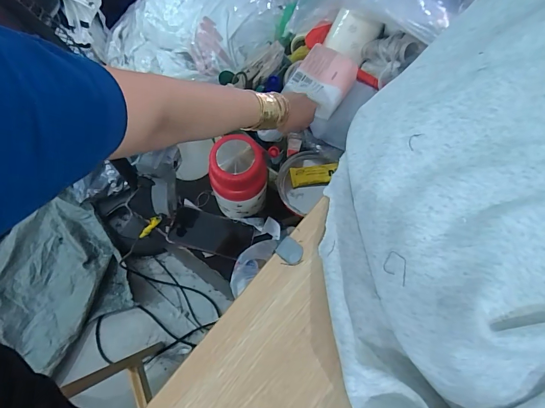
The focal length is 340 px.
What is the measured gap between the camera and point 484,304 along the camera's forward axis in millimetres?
217

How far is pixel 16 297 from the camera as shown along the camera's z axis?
102.3cm

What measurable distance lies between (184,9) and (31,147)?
102.2 cm

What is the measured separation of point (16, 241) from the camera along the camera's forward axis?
107.5cm

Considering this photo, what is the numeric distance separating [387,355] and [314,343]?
6.1 cm

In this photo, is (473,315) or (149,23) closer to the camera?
(473,315)

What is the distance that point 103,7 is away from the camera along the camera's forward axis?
50.23 inches

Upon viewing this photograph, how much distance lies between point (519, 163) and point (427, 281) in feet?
0.367

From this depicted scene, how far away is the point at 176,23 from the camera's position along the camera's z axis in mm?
1027

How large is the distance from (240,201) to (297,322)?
1.034ft

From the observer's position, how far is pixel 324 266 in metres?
0.303

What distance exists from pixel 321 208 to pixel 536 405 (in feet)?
0.684

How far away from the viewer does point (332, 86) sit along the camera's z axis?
612mm

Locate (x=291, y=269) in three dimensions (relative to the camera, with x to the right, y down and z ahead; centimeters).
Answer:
(1.7, 5.9, 31.2)

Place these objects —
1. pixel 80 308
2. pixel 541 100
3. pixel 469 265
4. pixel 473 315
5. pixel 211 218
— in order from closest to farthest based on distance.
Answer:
pixel 473 315, pixel 469 265, pixel 541 100, pixel 211 218, pixel 80 308

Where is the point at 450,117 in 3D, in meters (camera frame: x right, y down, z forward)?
(0.151, -0.073, 0.289)

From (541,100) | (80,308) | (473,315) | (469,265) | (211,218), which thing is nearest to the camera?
(473,315)

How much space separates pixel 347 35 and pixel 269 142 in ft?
0.860

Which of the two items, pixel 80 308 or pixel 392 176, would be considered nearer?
pixel 392 176

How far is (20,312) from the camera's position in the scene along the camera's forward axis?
1011 mm

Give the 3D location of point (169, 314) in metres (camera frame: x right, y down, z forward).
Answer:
(-0.314, 0.338, 1.038)

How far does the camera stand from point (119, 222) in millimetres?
1138
